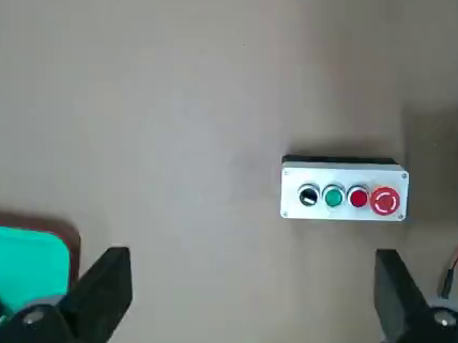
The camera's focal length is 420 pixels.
1. Edge to edge, how wide is the red button at x=384, y=198 in meters? Leave out the unit.
0.036
